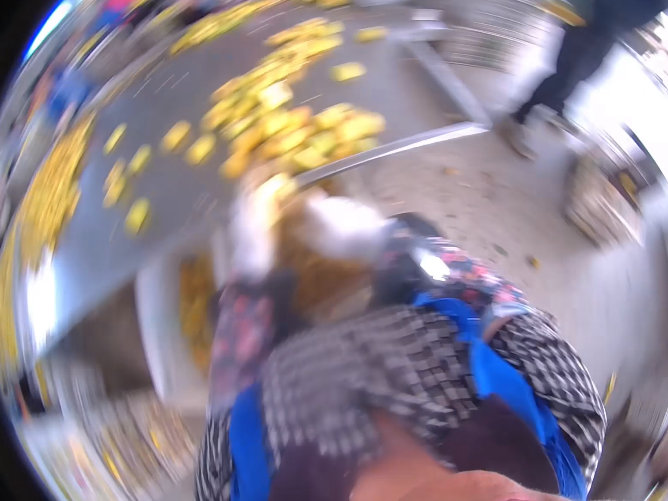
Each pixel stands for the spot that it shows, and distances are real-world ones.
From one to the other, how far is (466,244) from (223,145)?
2.781ft

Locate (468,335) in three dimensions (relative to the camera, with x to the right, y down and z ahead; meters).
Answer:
(0.146, 0.094, 0.253)

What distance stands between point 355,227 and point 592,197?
1142 millimetres

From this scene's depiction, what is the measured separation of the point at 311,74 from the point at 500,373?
2.525 ft

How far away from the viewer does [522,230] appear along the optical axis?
856 mm

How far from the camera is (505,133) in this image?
0.913 meters

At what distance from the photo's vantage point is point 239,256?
1.091 ft

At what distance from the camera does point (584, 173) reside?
74.4cm

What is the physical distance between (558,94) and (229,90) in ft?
4.467

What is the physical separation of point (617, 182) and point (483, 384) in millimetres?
1258

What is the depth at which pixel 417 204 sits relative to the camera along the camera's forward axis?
3.055 feet

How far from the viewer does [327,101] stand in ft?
2.039

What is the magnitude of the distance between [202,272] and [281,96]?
0.644 meters

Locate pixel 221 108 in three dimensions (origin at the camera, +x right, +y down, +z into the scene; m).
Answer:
(-0.307, -0.359, 0.567)

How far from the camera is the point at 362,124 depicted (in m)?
0.509

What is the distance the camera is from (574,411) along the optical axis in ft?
0.356

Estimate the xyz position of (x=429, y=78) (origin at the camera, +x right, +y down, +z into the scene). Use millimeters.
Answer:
(234, -468, 569)

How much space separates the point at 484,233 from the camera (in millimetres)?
874
